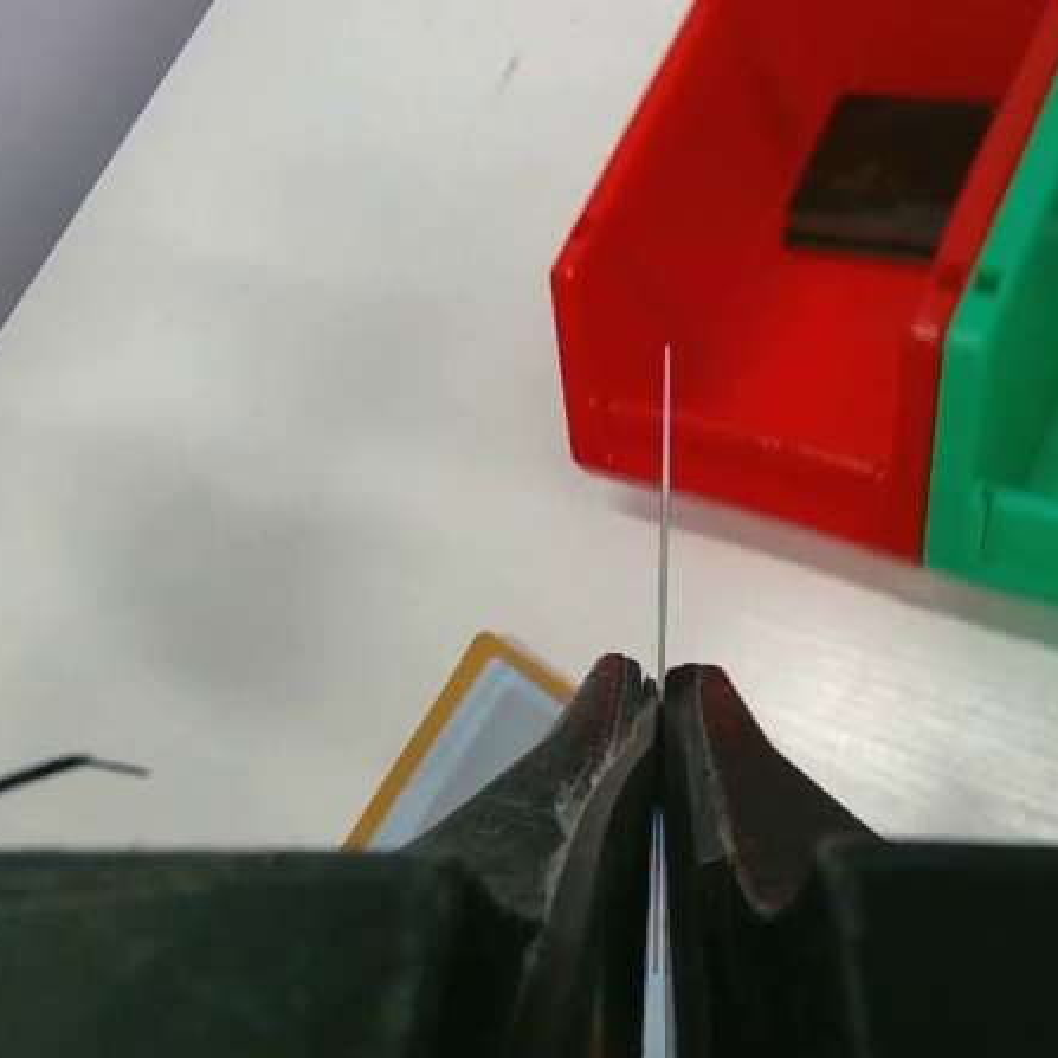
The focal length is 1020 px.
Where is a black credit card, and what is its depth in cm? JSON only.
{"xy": [888, 173], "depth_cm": 34.5}
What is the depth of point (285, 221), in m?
0.497
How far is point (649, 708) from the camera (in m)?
0.127
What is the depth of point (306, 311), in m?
0.464
